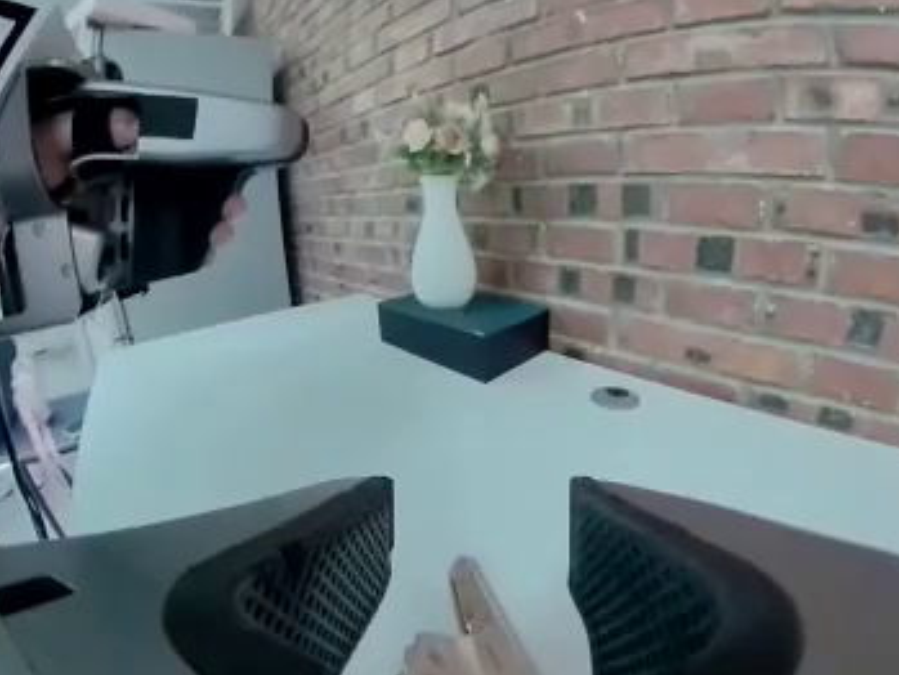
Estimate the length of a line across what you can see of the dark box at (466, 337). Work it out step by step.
True span ≈ 27.7 cm
Edges: (382, 337), (547, 337)
Span in the image = 547 - 382 = 165 px
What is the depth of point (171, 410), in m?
0.434
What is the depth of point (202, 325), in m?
1.068
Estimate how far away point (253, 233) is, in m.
1.138
